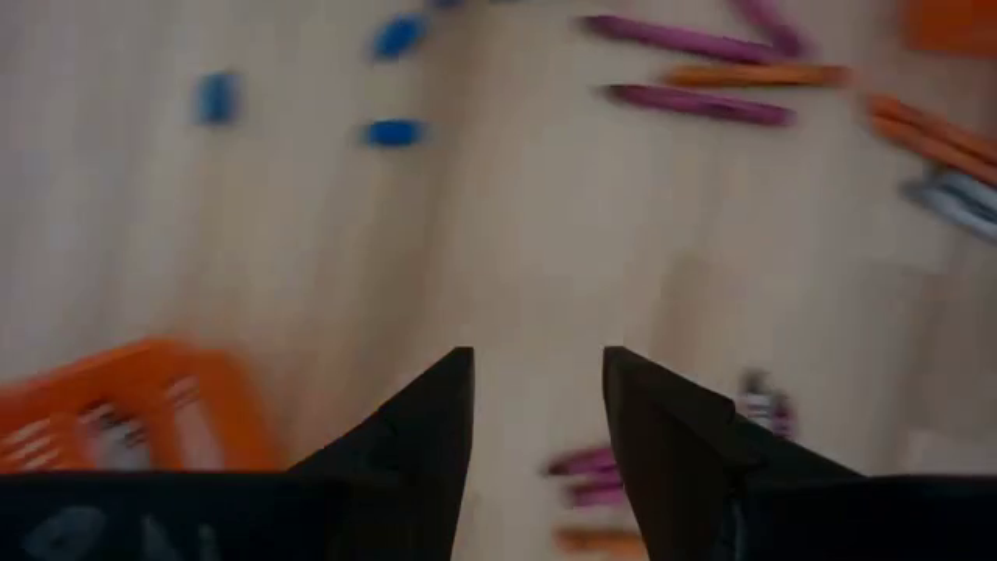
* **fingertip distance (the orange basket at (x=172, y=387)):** 19.7cm
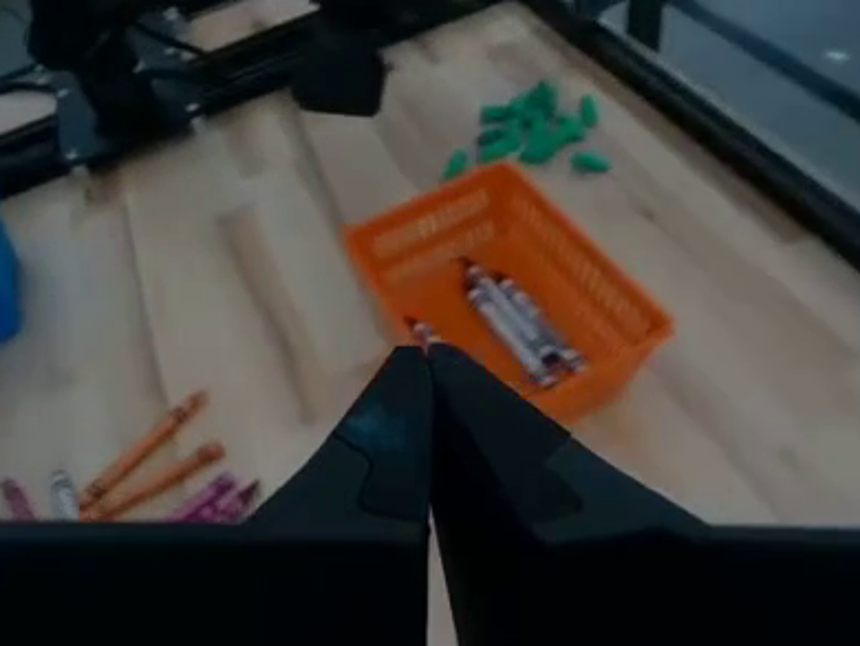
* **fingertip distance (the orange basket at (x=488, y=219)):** 35.2cm
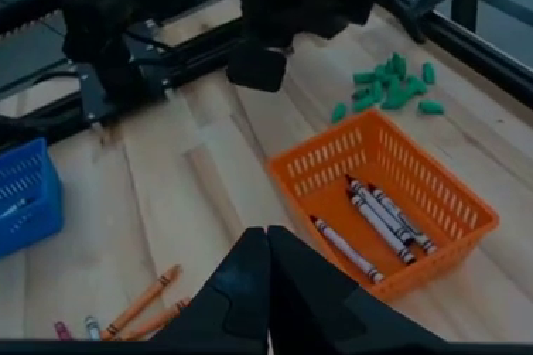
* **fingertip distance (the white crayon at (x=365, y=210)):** 31.5cm
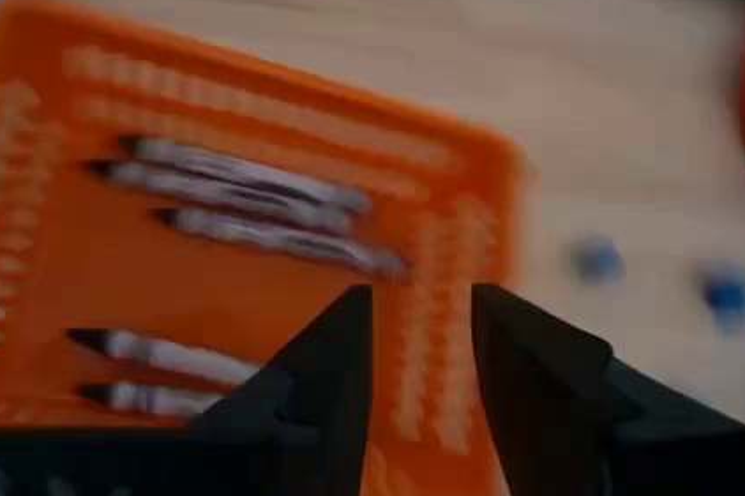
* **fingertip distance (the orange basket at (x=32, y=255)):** 13.4cm
